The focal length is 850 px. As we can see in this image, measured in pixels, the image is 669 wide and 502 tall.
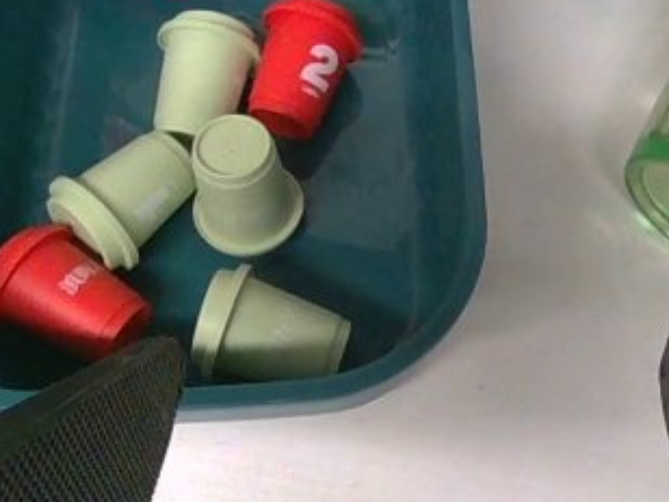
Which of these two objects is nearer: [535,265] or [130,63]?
[535,265]

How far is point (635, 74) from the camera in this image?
0.319 m

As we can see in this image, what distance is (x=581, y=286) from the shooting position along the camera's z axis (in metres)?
0.285

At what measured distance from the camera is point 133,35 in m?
0.337

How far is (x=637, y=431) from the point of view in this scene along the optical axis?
263 millimetres

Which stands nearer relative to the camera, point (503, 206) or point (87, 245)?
point (87, 245)

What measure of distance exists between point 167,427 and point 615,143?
21.8 cm

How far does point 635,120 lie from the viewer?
0.311m

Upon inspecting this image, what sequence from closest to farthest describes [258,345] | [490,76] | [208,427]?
[258,345] < [208,427] < [490,76]

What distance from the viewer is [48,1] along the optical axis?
33.5 centimetres

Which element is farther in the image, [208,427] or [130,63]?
[130,63]

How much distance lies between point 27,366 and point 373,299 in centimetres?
11.0

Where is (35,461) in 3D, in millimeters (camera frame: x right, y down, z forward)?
(-33, 24, 99)

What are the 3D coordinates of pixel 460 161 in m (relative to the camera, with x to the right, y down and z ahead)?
(0.036, -0.025, 0.239)

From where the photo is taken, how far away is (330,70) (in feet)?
0.975

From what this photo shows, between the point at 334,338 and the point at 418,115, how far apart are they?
9.4 cm

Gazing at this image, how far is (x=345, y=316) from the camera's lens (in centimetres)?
28.3

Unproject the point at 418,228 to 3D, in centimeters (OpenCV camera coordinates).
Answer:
(2.9, -0.8, 29.2)

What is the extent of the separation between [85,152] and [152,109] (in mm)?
29

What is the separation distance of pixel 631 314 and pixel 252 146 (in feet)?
0.449

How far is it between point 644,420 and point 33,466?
21.5 centimetres

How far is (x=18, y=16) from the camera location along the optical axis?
313 mm

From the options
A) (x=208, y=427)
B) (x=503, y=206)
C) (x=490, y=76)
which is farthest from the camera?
(x=490, y=76)
